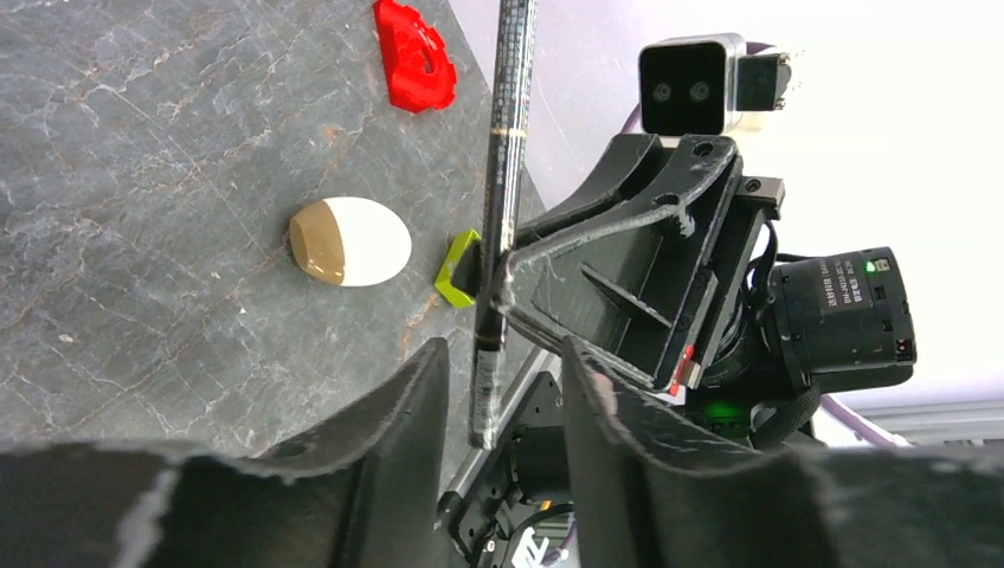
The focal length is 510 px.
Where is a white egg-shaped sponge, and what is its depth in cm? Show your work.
Location: (349, 241)
Endpoints: (349, 197), (349, 286)
Span in pixels = 286 - 197 = 89 px
Physical span ≈ 6.1 cm
Depth = focal length · physical span / span in pixels = 510 · 6.1 / 89 = 35.0 cm
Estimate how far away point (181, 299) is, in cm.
26.5
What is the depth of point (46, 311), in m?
0.219
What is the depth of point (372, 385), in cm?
35.3
